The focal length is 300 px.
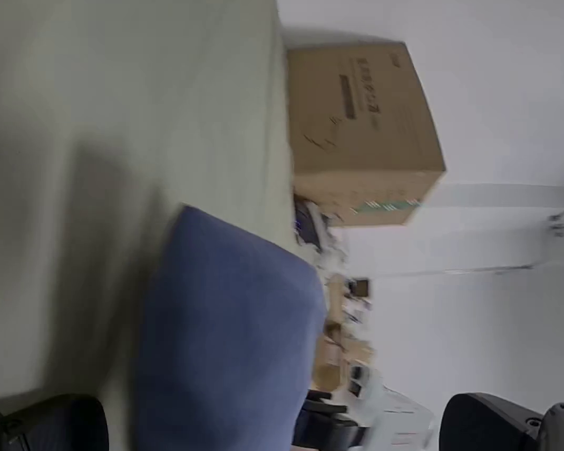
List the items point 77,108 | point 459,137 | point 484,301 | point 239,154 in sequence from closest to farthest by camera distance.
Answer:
point 77,108
point 239,154
point 459,137
point 484,301

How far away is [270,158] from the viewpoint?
457mm

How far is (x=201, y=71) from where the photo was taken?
0.181 m

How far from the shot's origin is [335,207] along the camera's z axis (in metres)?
1.122

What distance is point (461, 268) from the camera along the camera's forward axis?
3072mm

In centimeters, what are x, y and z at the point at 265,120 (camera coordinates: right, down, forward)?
(-2.4, -15.7, 43.3)

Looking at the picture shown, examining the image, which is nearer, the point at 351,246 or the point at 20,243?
the point at 20,243

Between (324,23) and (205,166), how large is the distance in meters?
1.095

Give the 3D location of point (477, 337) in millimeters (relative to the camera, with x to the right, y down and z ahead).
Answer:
(2380, 1287, 2954)

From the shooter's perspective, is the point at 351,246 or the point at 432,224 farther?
the point at 351,246

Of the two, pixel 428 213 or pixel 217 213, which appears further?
pixel 428 213

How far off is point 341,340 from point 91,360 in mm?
2000

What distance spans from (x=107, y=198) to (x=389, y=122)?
0.985 m

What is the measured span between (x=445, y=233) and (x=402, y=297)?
2.911 ft

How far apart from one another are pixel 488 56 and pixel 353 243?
2314 mm

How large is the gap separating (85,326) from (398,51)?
1.319 meters

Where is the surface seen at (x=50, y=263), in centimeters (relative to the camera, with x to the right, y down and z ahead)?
(-6.2, 0.8, 6.4)

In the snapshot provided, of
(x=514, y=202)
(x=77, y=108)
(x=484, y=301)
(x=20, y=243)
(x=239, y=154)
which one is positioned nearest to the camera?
(x=20, y=243)

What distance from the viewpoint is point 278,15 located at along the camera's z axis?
34.12 inches

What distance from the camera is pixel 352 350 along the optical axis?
2510 mm

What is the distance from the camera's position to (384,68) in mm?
1004

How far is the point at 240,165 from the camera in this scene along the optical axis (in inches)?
10.79

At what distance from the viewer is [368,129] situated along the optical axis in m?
0.920
